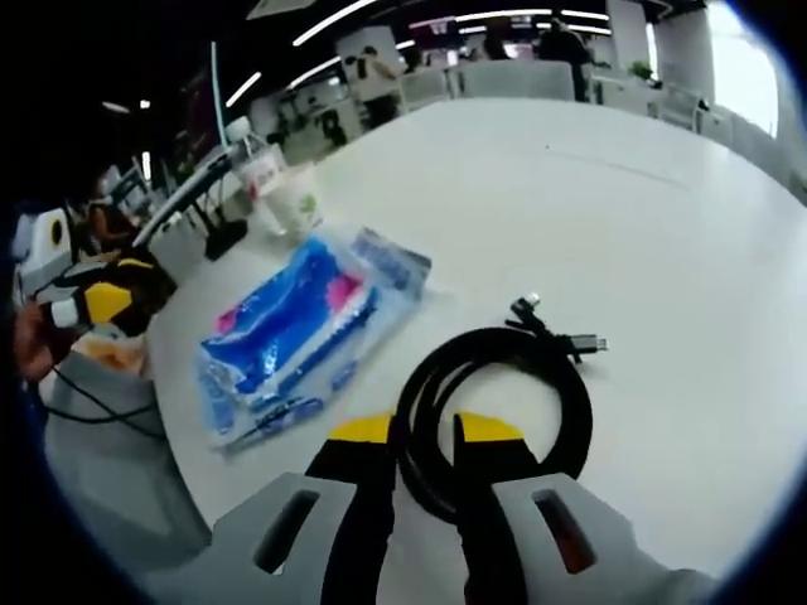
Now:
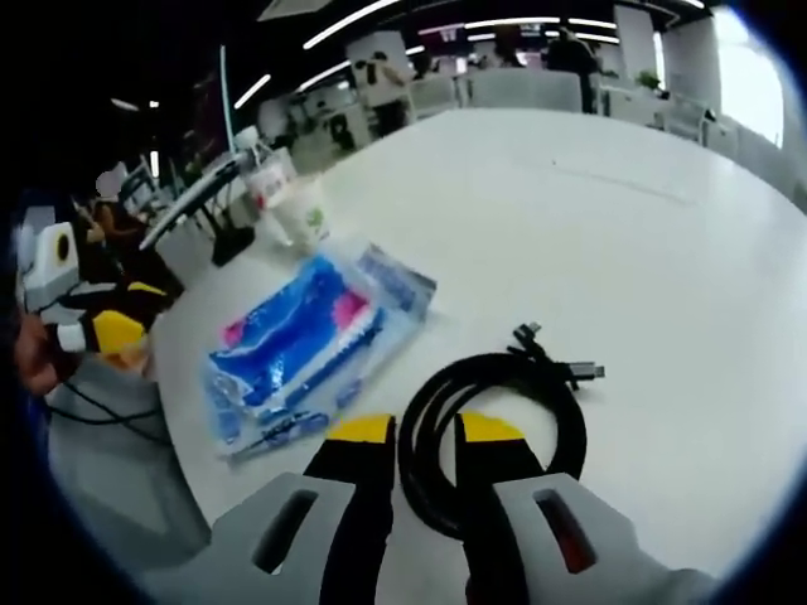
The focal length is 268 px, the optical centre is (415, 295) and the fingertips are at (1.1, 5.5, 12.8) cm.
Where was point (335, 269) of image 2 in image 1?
[328, 251]
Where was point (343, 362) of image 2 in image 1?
[337, 344]
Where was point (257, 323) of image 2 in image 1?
[250, 309]
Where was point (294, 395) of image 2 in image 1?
[287, 380]
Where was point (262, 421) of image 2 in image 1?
[255, 409]
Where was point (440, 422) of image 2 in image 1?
[439, 399]
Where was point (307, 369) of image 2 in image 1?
[300, 354]
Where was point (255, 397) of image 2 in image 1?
[248, 385]
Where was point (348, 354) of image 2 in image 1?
[342, 336]
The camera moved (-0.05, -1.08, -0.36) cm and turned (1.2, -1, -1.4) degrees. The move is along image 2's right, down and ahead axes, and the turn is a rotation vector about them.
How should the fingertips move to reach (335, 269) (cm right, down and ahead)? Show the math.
Same point in image 1: (328, 251)
Lens distortion: too large to triangulate
Depth by eye ~ 19.7 cm
Right of the camera ~ -6.1 cm
Down from the camera ~ -1.9 cm
Offset = (right, down, depth) - fingertips = (-6.1, -1.9, 19.7) - (1.1, 5.5, 12.8) = (-7.2, -7.4, 6.9) cm
Between the fingers? no
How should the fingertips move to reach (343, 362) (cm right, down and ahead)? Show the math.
Same point in image 1: (337, 344)
Lens distortion: too large to triangulate
Depth by eye ~ 17.8 cm
Right of the camera ~ -5.0 cm
Down from the camera ~ 4.7 cm
Offset = (right, down, depth) - fingertips = (-5.0, 4.7, 17.8) - (1.1, 5.5, 12.8) = (-6.1, -0.8, 5.0) cm
Between the fingers? no
